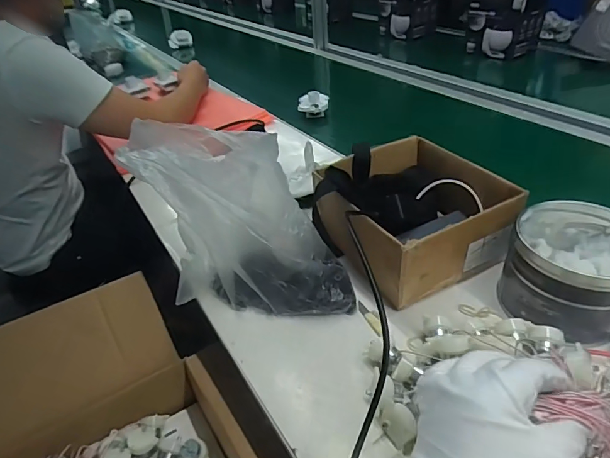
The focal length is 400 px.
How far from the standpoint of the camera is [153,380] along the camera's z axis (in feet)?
1.79

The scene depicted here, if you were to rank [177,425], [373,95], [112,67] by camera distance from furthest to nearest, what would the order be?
[373,95]
[112,67]
[177,425]

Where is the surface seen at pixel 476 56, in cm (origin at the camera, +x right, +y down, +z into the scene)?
(53.1, -53.3, 124.7)

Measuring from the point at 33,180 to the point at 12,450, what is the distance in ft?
1.70

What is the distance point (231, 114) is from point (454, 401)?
84.1 cm

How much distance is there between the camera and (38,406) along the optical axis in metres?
0.48

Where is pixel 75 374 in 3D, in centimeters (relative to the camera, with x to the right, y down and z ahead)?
(-28.5, 18.1, 50.3)

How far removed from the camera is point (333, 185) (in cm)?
49.7

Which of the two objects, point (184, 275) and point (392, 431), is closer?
point (392, 431)

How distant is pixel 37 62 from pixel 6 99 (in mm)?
80

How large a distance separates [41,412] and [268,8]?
2051 mm

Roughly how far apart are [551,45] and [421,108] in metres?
0.43

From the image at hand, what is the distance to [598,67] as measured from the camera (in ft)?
4.03

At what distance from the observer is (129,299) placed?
0.54m

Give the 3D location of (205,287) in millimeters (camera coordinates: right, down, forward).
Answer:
(-129, 76, 524)

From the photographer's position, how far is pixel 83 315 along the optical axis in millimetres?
502

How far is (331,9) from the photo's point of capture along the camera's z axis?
173.5cm

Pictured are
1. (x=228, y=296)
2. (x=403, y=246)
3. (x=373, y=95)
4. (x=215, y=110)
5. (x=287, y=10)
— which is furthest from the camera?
(x=287, y=10)

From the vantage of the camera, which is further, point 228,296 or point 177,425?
point 177,425

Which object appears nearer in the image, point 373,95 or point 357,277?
point 357,277

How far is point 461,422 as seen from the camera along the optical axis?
0.25 metres

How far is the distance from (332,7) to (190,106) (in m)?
1.05

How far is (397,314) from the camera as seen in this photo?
484 millimetres
